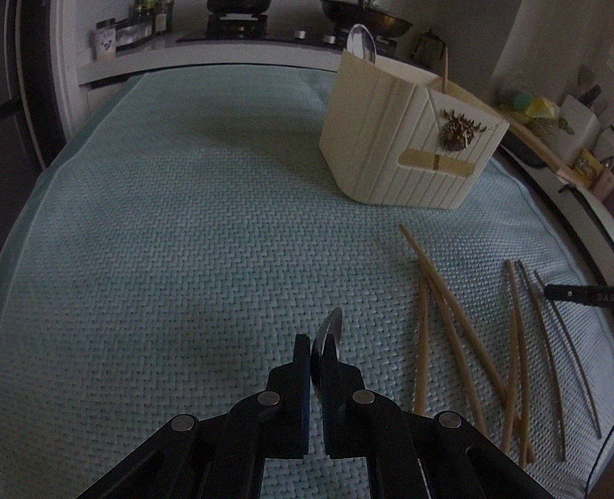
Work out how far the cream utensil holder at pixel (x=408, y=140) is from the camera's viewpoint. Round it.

21 centimeters

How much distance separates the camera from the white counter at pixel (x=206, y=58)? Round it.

51 centimeters

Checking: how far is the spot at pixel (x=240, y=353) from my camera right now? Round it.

15 centimeters

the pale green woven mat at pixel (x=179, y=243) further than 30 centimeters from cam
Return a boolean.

false

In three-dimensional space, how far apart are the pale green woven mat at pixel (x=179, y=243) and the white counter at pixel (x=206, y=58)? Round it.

56 centimeters

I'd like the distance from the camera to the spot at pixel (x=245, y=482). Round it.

4 centimeters

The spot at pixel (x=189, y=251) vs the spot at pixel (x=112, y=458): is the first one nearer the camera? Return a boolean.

false

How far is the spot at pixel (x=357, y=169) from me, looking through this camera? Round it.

24 centimeters

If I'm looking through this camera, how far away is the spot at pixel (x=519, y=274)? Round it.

25 centimeters

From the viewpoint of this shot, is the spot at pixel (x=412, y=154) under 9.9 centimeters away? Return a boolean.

false

